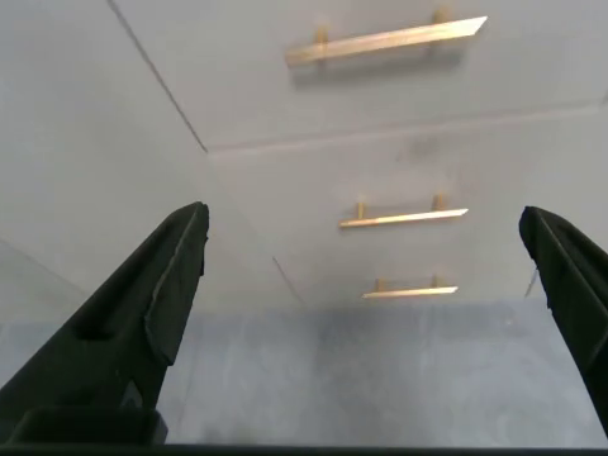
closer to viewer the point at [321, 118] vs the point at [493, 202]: point at [321, 118]
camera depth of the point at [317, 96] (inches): 15
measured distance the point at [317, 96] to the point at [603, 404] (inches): 13
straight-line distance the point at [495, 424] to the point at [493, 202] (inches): 19
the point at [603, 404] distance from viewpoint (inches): 3
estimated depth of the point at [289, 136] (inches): 17
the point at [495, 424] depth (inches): 29
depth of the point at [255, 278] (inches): 27
